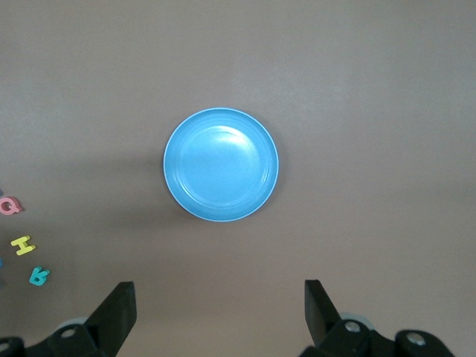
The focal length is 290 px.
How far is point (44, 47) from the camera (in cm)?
47.8
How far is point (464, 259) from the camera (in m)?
0.557
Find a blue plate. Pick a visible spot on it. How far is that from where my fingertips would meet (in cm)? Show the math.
Where the fingertips would meet: pixel (220, 284), depth ≈ 16.4 cm
Blue plate: pixel (220, 164), depth ≈ 51.2 cm
Ahead = object depth - fingertip depth = 51.2 - 16.4 = 34.8 cm
Right of the fingertips ≈ -2.3 cm
Down from the fingertips ≈ -8.6 cm
Straight-line distance = sqrt(ahead^2 + right^2 + down^2) = sqrt(34.8^2 + (-2.3)^2 + (-8.6)^2) = 35.9 cm
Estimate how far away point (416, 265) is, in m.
0.558
